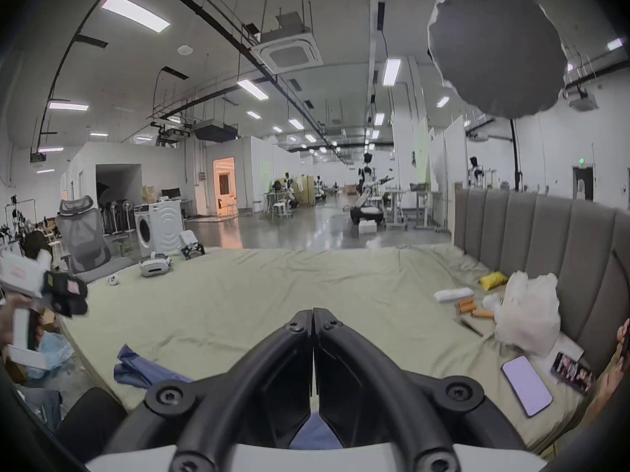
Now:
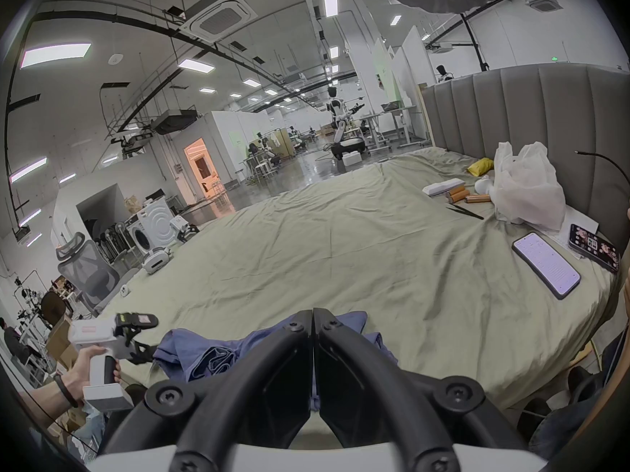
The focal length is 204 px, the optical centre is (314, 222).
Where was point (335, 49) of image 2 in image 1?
[381, 115]
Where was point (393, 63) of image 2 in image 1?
[431, 145]
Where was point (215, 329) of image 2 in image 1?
[206, 374]
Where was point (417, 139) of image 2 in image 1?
[434, 224]
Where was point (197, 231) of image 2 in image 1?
[202, 252]
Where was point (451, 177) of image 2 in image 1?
[463, 285]
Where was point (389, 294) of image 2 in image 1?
hidden
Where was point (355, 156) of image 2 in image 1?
[372, 226]
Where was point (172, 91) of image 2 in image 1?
[223, 103]
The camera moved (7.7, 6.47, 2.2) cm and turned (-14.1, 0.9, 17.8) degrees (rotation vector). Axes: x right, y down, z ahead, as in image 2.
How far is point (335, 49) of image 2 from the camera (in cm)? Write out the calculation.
In image 1: (381, 115)
Lens distortion: too large to triangulate
Estimated depth ≈ 505.5 cm
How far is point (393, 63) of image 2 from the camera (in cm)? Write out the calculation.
In image 1: (431, 145)
Lens distortion: too large to triangulate
Estimated depth ≈ 289.1 cm
